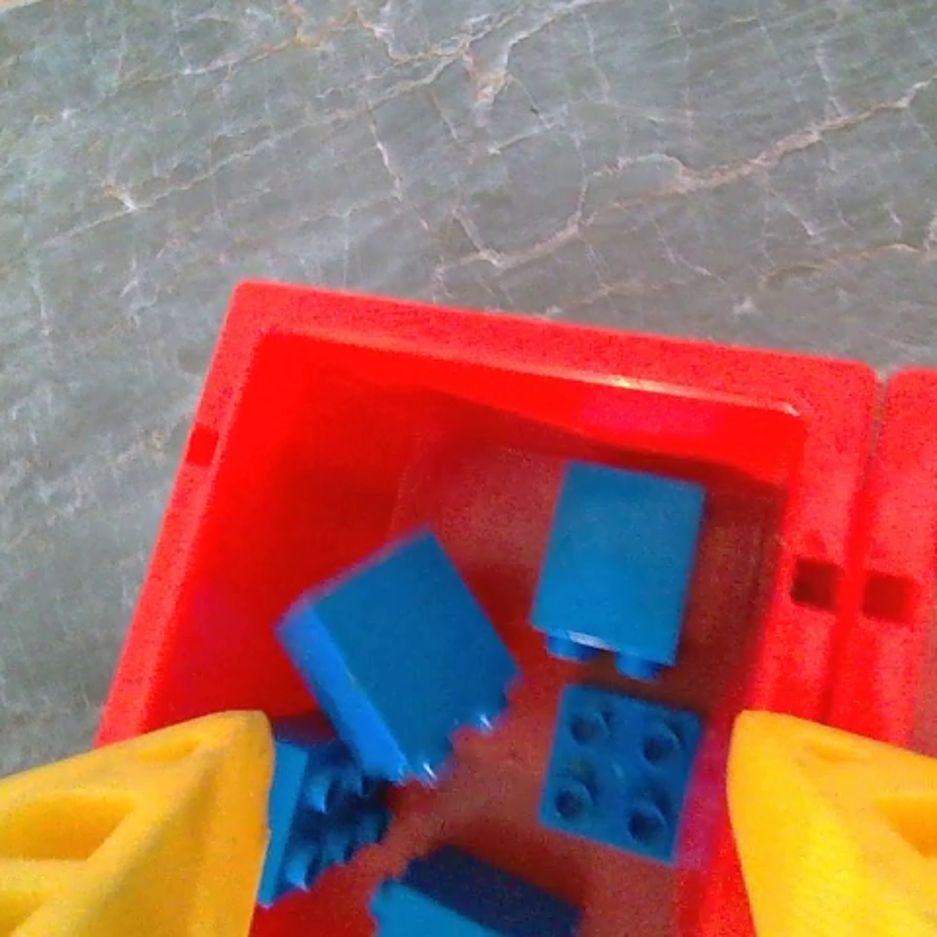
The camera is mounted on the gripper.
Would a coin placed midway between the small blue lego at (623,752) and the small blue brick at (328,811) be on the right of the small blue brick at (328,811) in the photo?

yes

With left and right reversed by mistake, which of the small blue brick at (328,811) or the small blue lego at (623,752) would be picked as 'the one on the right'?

the small blue brick

